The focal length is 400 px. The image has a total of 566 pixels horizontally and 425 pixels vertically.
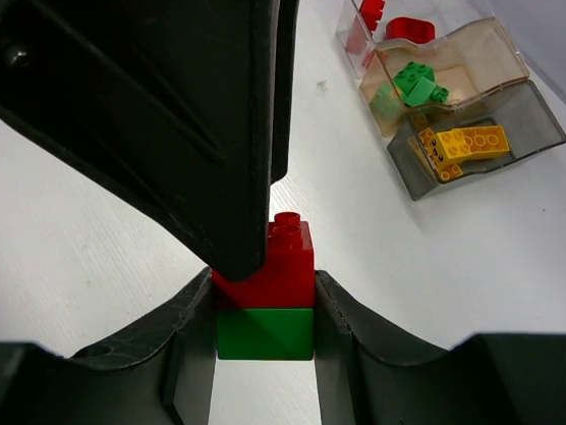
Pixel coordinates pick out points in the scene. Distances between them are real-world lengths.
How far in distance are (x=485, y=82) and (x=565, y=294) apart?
0.853ft

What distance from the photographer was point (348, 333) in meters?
0.084

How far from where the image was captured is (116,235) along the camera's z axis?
1.282 ft

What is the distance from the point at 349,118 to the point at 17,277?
386mm

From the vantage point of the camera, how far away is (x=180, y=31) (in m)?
0.079

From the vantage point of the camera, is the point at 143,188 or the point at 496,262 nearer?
the point at 143,188

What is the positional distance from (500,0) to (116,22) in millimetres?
628

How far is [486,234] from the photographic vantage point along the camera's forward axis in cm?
45.1

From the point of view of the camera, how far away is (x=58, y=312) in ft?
1.183

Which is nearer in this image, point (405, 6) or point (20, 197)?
point (20, 197)

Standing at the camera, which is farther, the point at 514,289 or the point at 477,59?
the point at 477,59

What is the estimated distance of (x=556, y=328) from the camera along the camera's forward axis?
0.428 m

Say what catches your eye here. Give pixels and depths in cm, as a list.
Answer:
- green brick (266, 331): 12.7 cm
- red brick (283, 263): 12.1 cm

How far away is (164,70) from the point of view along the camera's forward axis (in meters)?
0.083

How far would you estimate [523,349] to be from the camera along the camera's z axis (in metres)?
0.034

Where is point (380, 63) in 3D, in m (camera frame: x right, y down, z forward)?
(0.101, -0.155, 0.425)

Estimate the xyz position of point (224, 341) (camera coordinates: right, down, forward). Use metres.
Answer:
(-0.019, 0.042, 0.128)

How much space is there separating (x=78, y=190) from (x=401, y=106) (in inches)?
13.35
